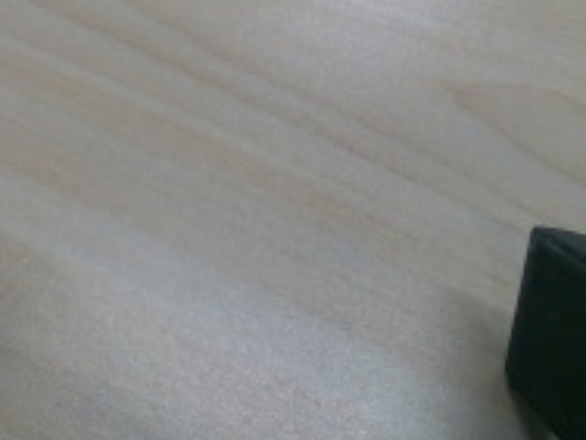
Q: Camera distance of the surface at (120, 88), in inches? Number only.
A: 4.8
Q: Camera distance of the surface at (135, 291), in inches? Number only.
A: 4.1
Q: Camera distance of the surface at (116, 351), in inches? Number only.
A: 3.9
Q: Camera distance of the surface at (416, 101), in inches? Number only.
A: 5.1
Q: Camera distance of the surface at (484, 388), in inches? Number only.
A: 4.2
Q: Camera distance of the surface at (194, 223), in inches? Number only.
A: 4.4
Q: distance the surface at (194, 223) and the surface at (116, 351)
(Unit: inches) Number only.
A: 1.0
